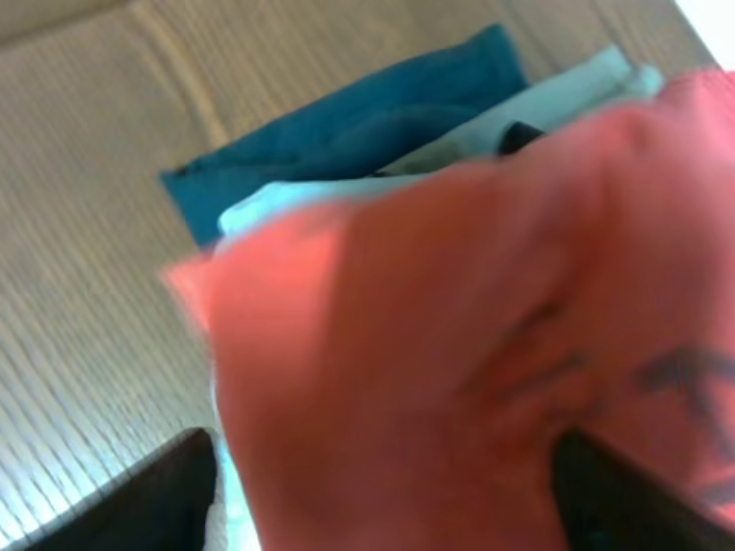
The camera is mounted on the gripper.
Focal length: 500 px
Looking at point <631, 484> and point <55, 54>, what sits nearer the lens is point <631, 484>.
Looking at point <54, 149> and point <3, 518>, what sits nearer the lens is point <3, 518>.
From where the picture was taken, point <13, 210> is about 21.8 centimetres away.
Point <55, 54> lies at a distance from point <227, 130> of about 8.6 centimetres.
